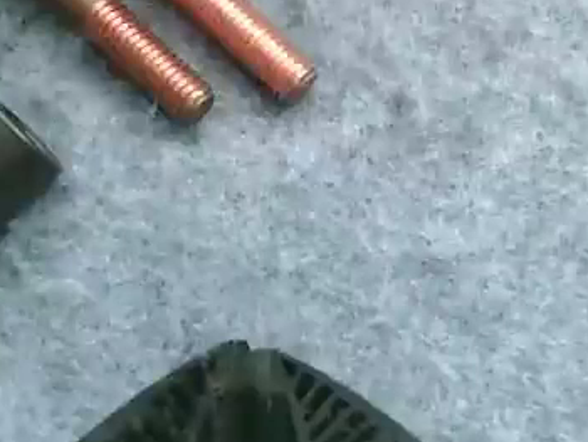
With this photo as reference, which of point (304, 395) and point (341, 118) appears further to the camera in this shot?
point (341, 118)

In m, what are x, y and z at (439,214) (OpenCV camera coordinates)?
(0.027, -0.001, 0.140)

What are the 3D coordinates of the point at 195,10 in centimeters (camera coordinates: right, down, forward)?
(-1.8, -3.9, 14.1)

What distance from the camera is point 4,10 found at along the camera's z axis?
0.493 ft

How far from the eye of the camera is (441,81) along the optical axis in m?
0.14

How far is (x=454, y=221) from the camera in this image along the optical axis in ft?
0.46

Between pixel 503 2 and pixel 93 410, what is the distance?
0.11 metres

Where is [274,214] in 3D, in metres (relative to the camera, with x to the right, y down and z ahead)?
(-0.004, -0.001, 0.142)

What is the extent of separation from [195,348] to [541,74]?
8.3 centimetres

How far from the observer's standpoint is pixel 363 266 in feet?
0.46

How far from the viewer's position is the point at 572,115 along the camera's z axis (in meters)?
0.14

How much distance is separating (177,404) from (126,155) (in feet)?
0.18

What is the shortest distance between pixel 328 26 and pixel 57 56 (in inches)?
2.05

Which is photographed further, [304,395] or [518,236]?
[518,236]

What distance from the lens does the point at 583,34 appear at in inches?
5.69

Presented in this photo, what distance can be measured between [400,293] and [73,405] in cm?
6.2

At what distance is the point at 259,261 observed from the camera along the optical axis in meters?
0.14

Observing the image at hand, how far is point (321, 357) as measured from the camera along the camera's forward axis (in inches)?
5.41

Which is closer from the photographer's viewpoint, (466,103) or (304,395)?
(304,395)

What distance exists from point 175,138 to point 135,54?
1.7 centimetres

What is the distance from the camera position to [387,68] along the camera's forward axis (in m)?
0.14
